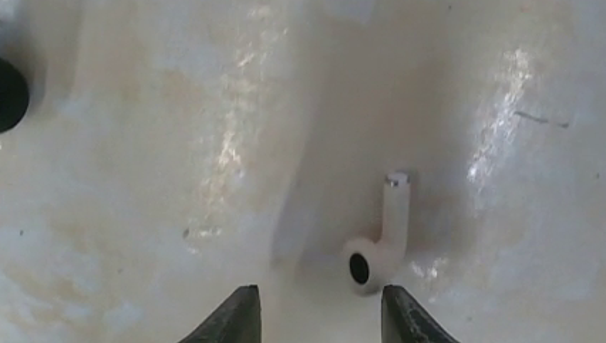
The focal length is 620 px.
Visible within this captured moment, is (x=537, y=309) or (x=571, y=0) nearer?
(x=571, y=0)

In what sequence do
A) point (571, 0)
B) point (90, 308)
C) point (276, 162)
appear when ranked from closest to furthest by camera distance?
point (571, 0), point (276, 162), point (90, 308)

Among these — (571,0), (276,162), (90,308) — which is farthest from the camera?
(90,308)

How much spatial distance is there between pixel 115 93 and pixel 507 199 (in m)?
0.099

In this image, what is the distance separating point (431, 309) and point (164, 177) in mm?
78

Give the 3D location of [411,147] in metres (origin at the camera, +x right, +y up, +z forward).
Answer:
(0.026, 0.006, 0.147)

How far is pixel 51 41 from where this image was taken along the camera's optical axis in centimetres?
15.0

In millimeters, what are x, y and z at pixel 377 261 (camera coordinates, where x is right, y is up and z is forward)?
(19, -23, 155)

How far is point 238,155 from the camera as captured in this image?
15.4 cm

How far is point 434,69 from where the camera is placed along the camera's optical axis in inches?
5.51

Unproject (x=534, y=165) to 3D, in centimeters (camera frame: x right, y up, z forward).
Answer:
(5.5, 0.1, 14.5)

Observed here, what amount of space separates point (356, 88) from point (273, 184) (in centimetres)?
3.2

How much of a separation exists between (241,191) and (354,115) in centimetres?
3.5

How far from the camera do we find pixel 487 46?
136 mm

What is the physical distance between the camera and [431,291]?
160 millimetres

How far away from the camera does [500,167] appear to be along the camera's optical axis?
0.146 metres

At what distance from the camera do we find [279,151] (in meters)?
0.152

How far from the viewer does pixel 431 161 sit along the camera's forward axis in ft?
0.484

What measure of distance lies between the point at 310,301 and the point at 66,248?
0.068 metres

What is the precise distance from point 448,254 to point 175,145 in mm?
74

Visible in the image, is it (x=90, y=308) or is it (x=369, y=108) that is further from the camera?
(x=90, y=308)

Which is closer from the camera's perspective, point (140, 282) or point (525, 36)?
point (525, 36)

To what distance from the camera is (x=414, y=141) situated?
5.77 inches
